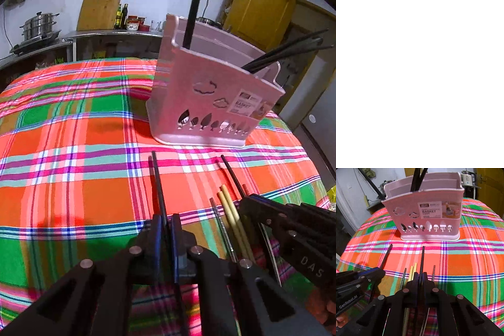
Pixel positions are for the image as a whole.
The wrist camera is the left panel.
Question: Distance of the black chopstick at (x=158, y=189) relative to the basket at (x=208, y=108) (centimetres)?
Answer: Approx. 9.7 centimetres

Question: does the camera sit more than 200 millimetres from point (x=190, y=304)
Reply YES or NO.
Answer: NO

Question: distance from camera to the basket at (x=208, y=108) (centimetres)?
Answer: Approx. 15.5 centimetres

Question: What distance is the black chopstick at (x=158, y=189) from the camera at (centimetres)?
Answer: Approx. 14.1 centimetres

